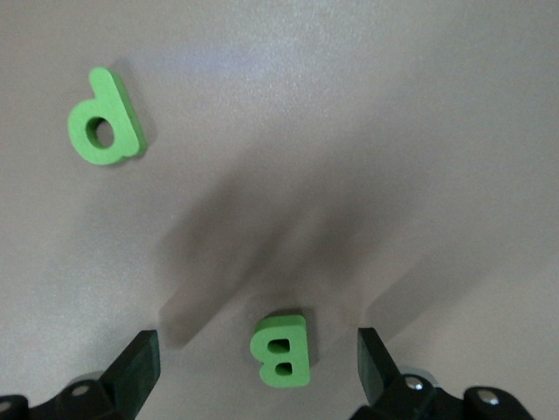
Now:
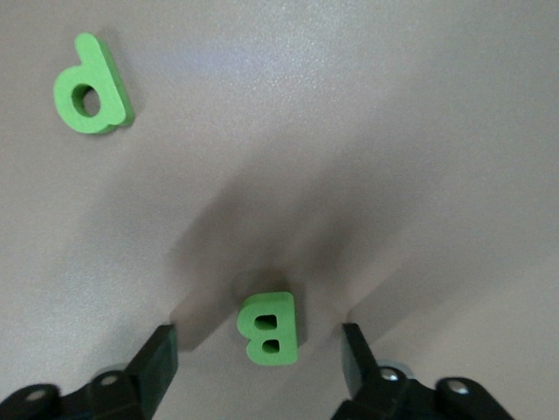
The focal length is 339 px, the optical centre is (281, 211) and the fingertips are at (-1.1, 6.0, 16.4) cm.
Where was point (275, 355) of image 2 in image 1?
[288, 377]
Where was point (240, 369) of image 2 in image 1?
[253, 389]
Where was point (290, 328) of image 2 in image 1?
[303, 351]
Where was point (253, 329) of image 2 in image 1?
[266, 352]
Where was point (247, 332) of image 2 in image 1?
[260, 355]
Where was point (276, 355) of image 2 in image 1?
[289, 377]
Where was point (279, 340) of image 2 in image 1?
[292, 363]
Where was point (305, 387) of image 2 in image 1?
[317, 406]
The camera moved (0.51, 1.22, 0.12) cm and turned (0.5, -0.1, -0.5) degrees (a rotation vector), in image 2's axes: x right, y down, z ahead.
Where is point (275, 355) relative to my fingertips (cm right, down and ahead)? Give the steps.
Same point in image 1: (288, 377)
Lens distortion: small
Corrected for the turn = (288, 377) rotated by (-0.5, 0.1, 0.5) degrees = (287, 381)
Shift in y = 381 - 355 = 26 px
Pixels from centre = 381 - 211 = 170 px
Depth = (focal length * move down - pixels from centre * move ahead) / shift = (339 * 1.22 - 170 * 0.12) / 26 = (413.58 - 20.4) / 26 = 393.18 / 26 = 15.1 cm
Right of the camera = (x - centre x) * depth / focal length = (275 - 281) * 15.1 / 339 = -0.3 cm
Down from the camera = (y - centre y) * depth / focal length = (355 - 211) * 15.1 / 339 = 6.4 cm
From the fingertips = (right, down, depth) - fingertips = (-0.3, 6.4, 15.1) - (-1.1, 6.0, 16.4) = (0.8, 0.4, -1.3) cm
Between the fingers? yes
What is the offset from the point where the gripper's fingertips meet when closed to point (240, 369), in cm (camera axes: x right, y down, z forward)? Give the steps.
Same point in image 1: (253, 389)
Lens distortion: small
Corrected for the turn = (253, 389) rotated by (-0.5, 0.1, 0.5) degrees = (252, 393)
Shift in y = 393 - 369 = 24 px
Pixels from centre = 393 - 211 = 182 px
Depth = (focal length * move down - pixels from centre * move ahead) / shift = (339 * 1.22 - 182 * 0.12) / 24 = (413.58 - 21.84) / 24 = 391.74 / 24 = 16.3 cm
Right of the camera = (x - centre x) * depth / focal length = (240 - 281) * 16.3 / 339 = -2.0 cm
Down from the camera = (y - centre y) * depth / focal length = (369 - 211) * 16.3 / 339 = 7.6 cm
From the fingertips = (right, down, depth) - fingertips = (-2.0, 7.6, 16.3) - (-1.1, 6.0, 16.4) = (-0.9, 1.6, -0.1) cm
Between the fingers? maybe
